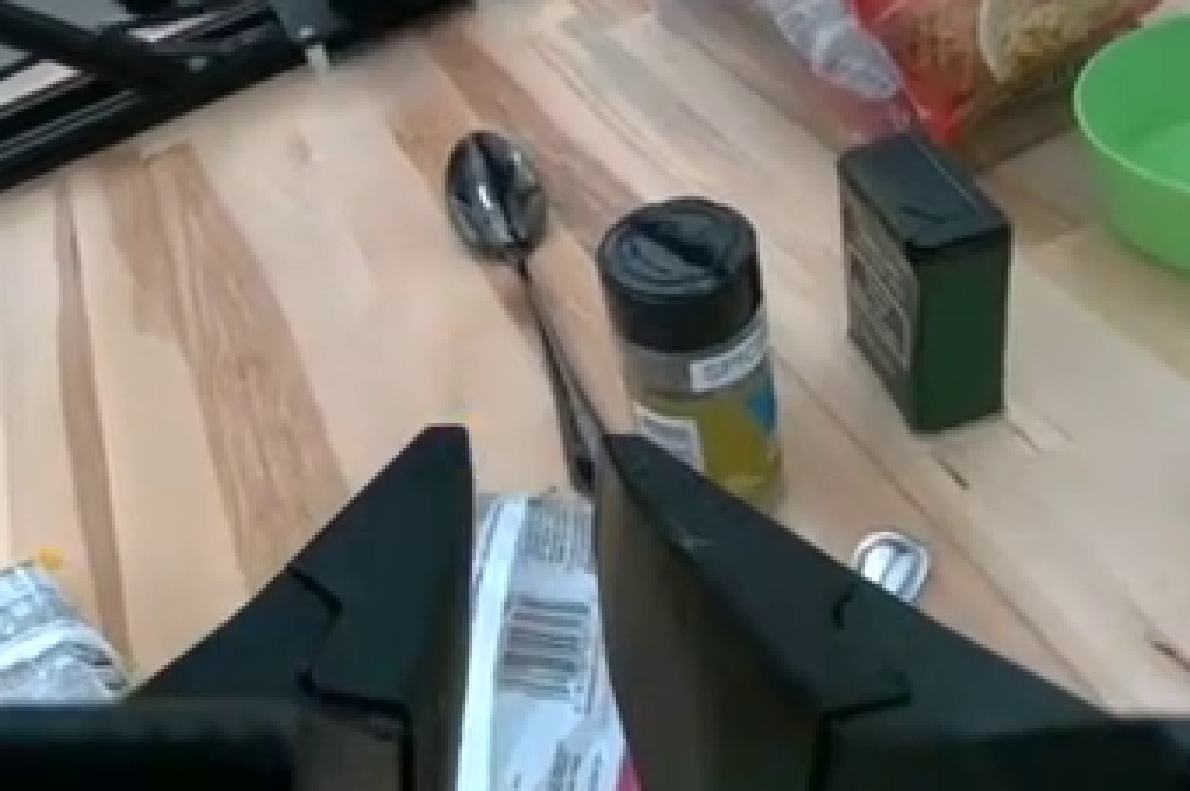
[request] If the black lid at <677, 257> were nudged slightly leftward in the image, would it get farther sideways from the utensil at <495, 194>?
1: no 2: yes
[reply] 1
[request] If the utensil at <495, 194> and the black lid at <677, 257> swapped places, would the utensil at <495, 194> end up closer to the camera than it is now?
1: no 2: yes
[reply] 2
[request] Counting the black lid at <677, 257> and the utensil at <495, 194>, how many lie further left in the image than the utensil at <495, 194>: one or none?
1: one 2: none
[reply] 2
